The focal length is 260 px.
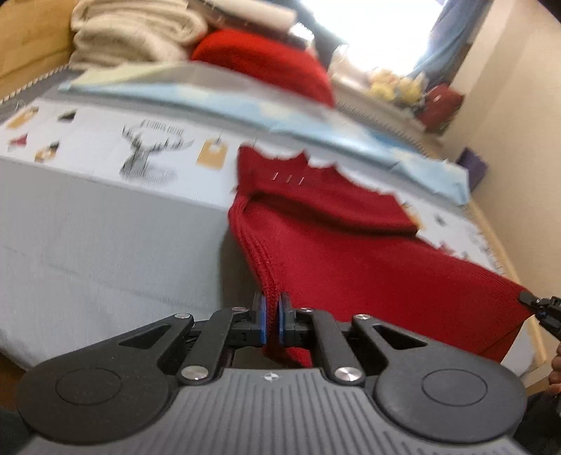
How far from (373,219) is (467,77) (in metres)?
1.627

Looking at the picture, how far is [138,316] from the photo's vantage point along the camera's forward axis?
286 mm

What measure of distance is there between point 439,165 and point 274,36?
91.3cm

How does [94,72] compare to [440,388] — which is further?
[94,72]

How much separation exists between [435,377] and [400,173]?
3.309 ft

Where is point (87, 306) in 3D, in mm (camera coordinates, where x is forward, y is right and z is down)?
(263, -240, 91)

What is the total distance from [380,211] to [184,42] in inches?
34.23

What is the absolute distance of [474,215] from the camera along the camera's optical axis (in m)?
0.967

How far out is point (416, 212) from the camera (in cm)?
75.8

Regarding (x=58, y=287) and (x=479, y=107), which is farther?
(x=479, y=107)

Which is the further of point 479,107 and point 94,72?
point 479,107

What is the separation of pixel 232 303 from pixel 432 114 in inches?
67.47

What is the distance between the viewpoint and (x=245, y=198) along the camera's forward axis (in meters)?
0.468

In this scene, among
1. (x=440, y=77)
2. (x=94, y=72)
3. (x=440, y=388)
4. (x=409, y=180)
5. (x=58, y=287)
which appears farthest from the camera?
(x=440, y=77)

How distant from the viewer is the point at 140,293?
1.010 ft

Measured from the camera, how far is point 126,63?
672mm

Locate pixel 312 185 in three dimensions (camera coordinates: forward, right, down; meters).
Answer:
(0.565, 0.085, -0.109)

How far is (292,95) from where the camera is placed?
33.54 inches

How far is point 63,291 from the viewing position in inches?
10.14

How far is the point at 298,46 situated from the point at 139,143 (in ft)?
2.388

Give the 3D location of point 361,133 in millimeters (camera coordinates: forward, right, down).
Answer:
(977, 358, -420)

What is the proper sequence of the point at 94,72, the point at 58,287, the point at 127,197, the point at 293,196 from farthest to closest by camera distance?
the point at 94,72, the point at 293,196, the point at 127,197, the point at 58,287

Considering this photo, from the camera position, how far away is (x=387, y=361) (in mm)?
64
